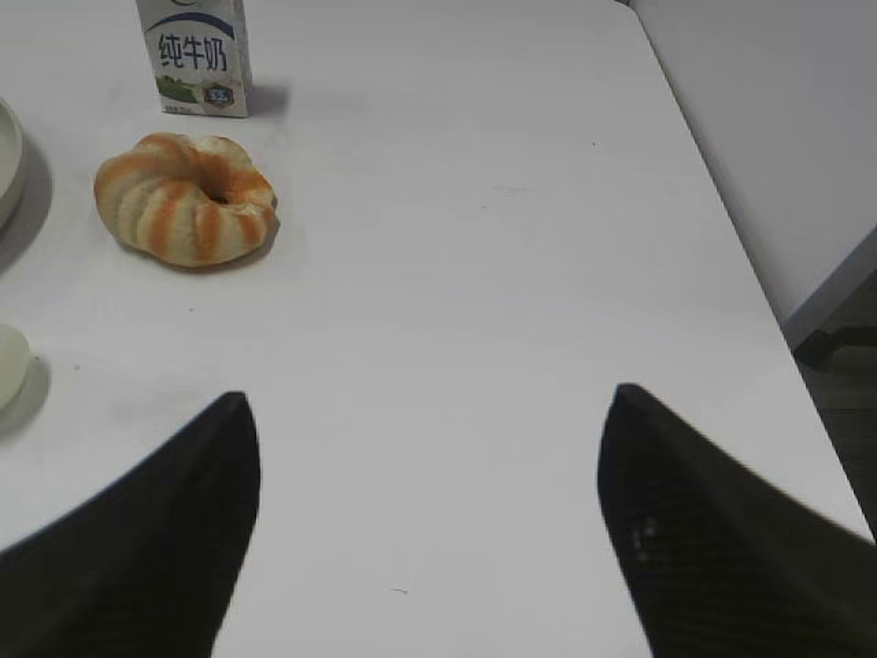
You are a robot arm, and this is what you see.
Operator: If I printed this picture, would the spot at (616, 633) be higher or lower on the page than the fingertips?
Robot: Lower.
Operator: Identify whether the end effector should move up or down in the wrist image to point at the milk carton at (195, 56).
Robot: Up.
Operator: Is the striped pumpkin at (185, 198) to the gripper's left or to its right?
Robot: Left.
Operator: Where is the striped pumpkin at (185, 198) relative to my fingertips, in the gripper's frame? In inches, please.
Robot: Left 5.5 inches, down 1.3 inches, forward 11.4 inches.
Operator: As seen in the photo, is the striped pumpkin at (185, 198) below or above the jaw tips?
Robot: Above.
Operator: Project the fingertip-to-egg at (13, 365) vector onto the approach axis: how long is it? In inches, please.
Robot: Around 7.9 inches.
